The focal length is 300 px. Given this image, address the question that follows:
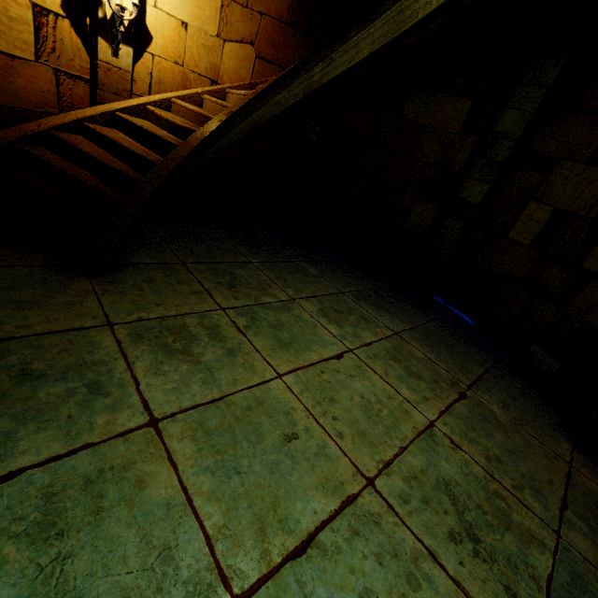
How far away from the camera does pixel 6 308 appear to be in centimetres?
244

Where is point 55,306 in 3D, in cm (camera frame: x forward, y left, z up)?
(263, 214, -7)

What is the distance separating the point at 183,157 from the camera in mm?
3502

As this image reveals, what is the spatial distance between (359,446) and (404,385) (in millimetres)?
1161

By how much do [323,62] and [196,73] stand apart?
2.98 m

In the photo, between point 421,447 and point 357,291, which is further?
point 357,291

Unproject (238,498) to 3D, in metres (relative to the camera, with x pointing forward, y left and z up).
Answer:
(1.80, 0.36, -1.20)

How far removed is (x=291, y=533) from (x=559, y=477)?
2815 millimetres

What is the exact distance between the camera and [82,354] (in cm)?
231

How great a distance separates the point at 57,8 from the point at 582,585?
793 centimetres

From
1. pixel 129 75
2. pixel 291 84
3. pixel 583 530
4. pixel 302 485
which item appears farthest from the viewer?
pixel 129 75

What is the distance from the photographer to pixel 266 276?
15.0ft

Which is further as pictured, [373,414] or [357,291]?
[357,291]

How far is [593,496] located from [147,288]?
4.90 metres

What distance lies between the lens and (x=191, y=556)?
59.2 inches

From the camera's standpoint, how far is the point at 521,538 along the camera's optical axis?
2.19 metres

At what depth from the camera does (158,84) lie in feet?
16.8

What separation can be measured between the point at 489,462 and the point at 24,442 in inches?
139

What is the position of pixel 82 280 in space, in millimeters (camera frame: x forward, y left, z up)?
(3061, 2214, 187)

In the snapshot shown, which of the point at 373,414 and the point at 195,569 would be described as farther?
the point at 373,414

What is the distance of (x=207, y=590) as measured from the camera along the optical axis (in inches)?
55.7

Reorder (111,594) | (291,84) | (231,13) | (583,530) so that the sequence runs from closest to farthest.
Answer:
(111,594) → (583,530) → (291,84) → (231,13)

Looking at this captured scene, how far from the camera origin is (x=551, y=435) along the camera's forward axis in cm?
343
